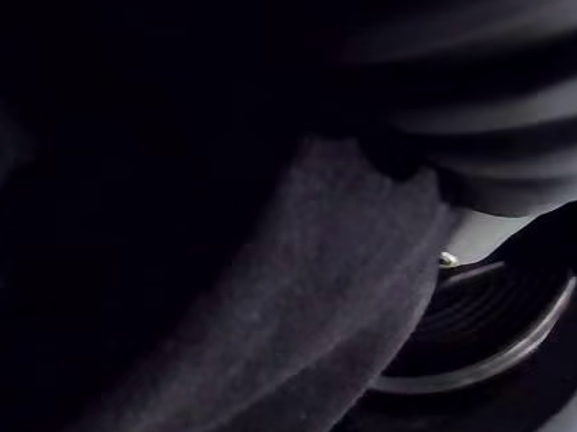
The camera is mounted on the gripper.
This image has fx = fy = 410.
range to the spot at [569, 83]: 0.067 m
the spot at [520, 104] distance to camera: 0.071 m
the spot at [173, 406] → the spot at [205, 349] length: 0.013 m
